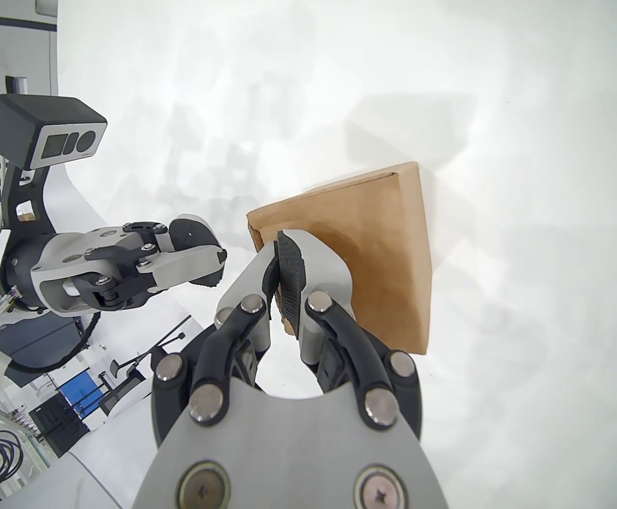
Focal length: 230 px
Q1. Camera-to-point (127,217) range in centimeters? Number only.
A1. 36.8

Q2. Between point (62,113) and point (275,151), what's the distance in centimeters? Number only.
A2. 14.4

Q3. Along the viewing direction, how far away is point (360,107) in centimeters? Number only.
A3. 15.1

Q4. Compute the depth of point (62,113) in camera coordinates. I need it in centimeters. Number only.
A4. 13.8

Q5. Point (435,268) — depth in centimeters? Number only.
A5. 16.3

